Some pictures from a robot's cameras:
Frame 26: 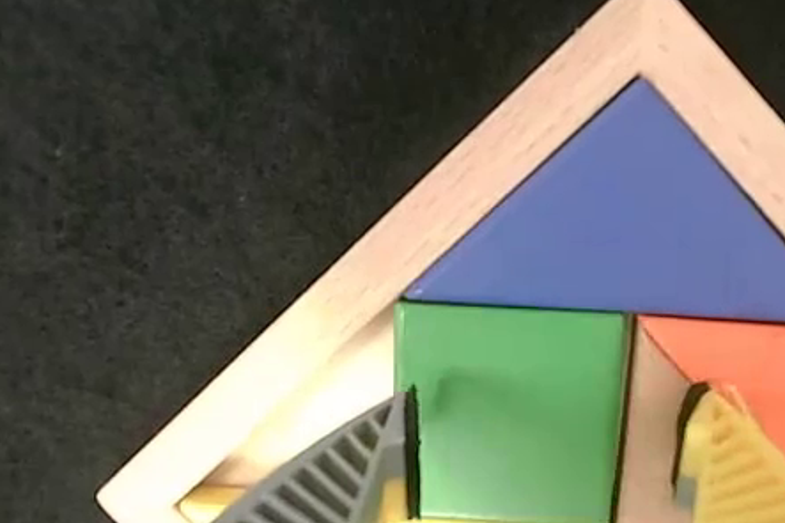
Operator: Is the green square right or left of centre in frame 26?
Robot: right
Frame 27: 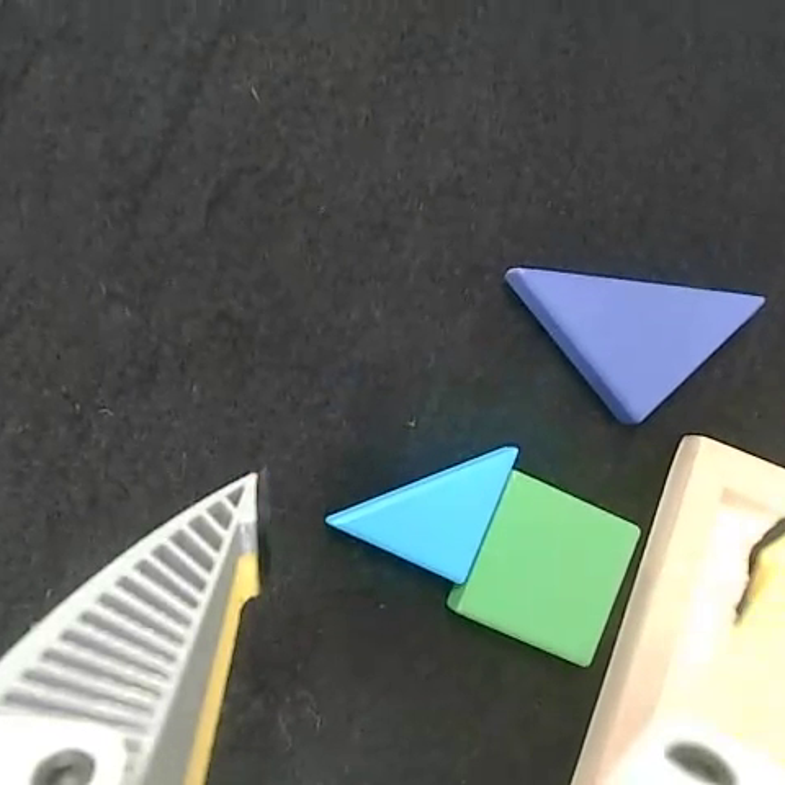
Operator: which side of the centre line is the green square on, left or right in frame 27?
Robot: right
